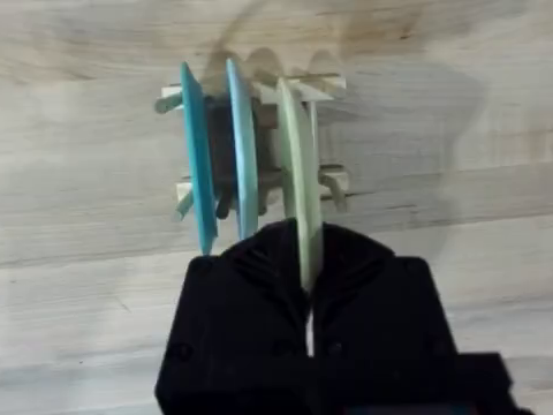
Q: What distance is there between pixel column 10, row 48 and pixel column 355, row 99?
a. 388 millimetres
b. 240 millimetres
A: b
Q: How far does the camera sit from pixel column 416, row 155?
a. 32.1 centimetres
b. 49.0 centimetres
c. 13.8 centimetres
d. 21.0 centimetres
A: a
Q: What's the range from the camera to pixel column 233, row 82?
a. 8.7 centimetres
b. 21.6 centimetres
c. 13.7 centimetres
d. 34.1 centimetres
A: b
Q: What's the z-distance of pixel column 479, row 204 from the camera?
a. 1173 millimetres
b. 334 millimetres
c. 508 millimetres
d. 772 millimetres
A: b
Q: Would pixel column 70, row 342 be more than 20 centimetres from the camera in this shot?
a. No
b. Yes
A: b
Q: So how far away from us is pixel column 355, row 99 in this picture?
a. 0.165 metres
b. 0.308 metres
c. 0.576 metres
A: b
